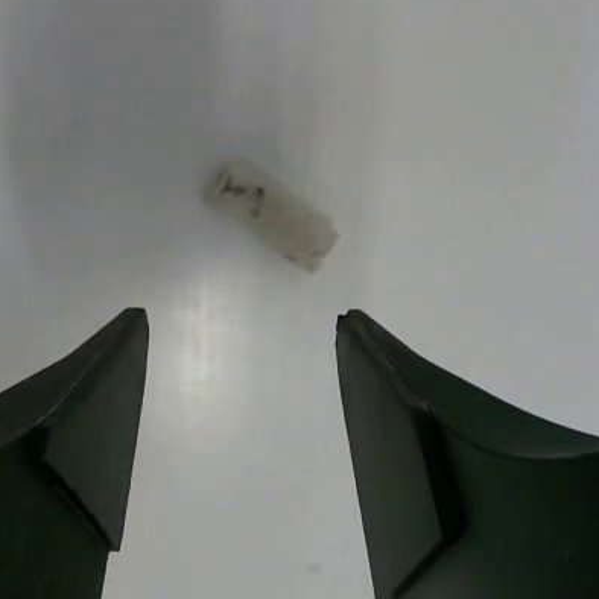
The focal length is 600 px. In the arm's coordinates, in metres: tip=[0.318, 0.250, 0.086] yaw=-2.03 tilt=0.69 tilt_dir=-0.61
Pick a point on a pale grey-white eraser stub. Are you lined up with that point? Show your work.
Pale grey-white eraser stub: at (248, 195)
Where the gripper would land if lowered vertically: (212, 252)
Gap right in the image ≈ 0.014 m
Gap up in the image ≈ 0.024 m
Image right, in the arm's axes = (cos(yaw), sin(yaw)) = (cos(-2.03), sin(-2.03)) = (-0.443, -0.896)
Image up, in the arm's axes = (-sin(yaw), cos(yaw)) = (0.896, -0.443)
Move = gap right × image right + gap up × image up = 0.014 × (-0.443, -0.896) + 0.024 × (0.896, -0.443) = (0.015, -0.023) m
Target = tip + move = (0.318, 0.250) + (0.015, -0.023) = (0.333, 0.227) m
Length of the move = √(0.015² + (-0.023)²) = 0.027 m
Lined up (within 0.02 m)? 0.027 ≥ 0.02, so no
